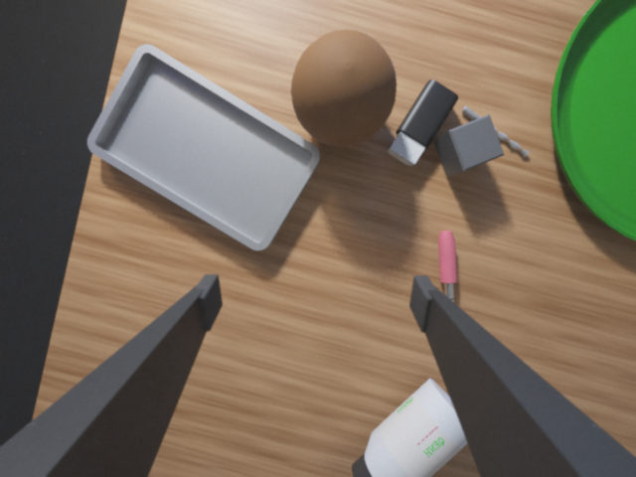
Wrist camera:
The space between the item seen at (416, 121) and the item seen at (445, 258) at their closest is 5.4 cm.
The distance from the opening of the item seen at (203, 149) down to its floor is 0.9 cm.
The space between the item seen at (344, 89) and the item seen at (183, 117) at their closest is 0.6 cm.
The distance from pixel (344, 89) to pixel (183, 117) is 12.8 cm.
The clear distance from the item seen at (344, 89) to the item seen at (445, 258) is 8.8 cm.
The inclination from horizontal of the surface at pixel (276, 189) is 0 deg.
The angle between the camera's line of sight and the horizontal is 87 deg.
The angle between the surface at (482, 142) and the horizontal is 0 deg.
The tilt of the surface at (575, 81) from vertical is 83 deg.
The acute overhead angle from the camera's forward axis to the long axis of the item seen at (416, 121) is 28 deg.
